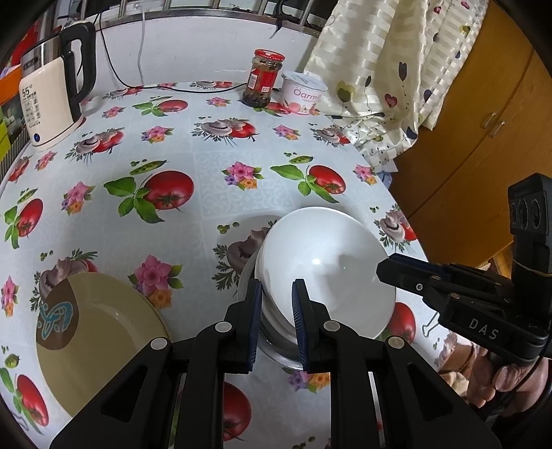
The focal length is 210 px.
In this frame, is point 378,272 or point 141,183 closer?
point 378,272

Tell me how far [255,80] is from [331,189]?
286mm

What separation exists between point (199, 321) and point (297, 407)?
0.13 meters

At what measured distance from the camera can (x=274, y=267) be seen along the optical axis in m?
0.14

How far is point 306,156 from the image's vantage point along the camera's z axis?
356mm

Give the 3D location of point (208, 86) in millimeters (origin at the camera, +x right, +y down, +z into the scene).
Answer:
(-171, -378, 437)

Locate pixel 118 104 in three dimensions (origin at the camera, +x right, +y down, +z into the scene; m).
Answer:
(-0.355, -0.289, 0.317)

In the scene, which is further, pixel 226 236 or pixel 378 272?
pixel 226 236

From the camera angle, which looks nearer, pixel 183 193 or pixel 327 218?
pixel 327 218

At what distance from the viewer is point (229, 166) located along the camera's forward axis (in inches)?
11.39

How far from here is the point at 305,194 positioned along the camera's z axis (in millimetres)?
301

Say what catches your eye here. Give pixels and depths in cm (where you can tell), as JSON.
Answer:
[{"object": "tablecloth", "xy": [193, 145], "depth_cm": 29.4}, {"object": "striped curtain", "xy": [396, 68], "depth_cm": 42.6}, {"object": "top white bowl", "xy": [324, 269], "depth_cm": 17.6}, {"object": "tan plate", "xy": [104, 348]}, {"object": "brown wooden cupboard", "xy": [482, 114]}, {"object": "shiny metal bowl", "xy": [276, 345]}]

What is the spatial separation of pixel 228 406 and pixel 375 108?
0.78 m

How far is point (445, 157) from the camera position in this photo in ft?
2.21

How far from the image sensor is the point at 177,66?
1.450 ft

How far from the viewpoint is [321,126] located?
0.45 m

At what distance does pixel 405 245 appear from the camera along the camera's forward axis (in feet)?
1.02

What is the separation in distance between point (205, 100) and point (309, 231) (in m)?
0.41
